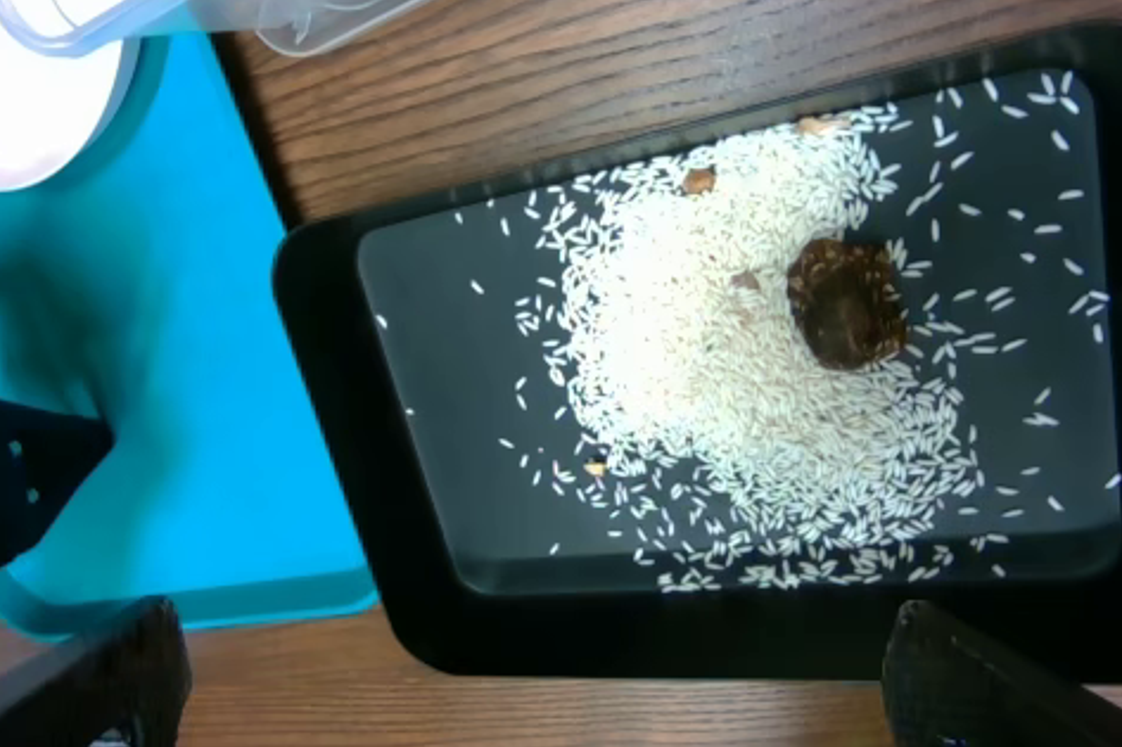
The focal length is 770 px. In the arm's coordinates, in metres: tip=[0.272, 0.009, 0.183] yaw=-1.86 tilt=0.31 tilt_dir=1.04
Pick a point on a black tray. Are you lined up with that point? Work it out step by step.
Black tray: at (1104, 598)
Spot straight below the gripper: (700, 281)
Error right in the picture ≈ 0.138 m
Error up in the picture ≈ -0.091 m
Picture right, in the arm's axes = (cos(yaw), sin(yaw)) = (cos(-1.86), sin(-1.86)) = (-0.285, -0.958)
Picture up, in the arm's axes = (-sin(yaw), cos(yaw)) = (0.958, -0.285)
Move = error right × picture right + error up × picture up = 0.138 × (-0.285, -0.958) + (-0.091) × (0.958, -0.285) = (-0.127, -0.106) m
Target = tip + move = (0.272, 0.009) + (-0.127, -0.106) = (0.145, -0.097) m
Length of the move = √((-0.127)² + (-0.106)²) = 0.165 m
Lined up (within 0.02 m)? 0.165 ≥ 0.02, so no
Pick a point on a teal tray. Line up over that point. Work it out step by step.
Teal tray: at (107, 264)
Spot straight below the gripper: (700, 281)
Error right in the picture ≈ -0.265 m
Error up in the picture ≈ -0.015 m (measured parallel to the ground, though from here the point appears above the landing spot)
Picture right, in the arm's axes = (cos(yaw), sin(yaw)) = (cos(-1.86), sin(-1.86)) = (-0.285, -0.958)
Picture up, in the arm's axes = (-sin(yaw), cos(yaw)) = (0.958, -0.285)
Move = error right × picture right + error up × picture up = -0.265 × (-0.285, -0.958) + (-0.015) × (0.958, -0.285) = (0.061, 0.258) m
Target = tip + move = (0.272, 0.009) + (0.061, 0.258) = (0.333, 0.267) m
Length of the move = √(0.061² + 0.258²) = 0.265 m
Lined up before the move (within 0.02 m)? 0.265 ≥ 0.02, so no
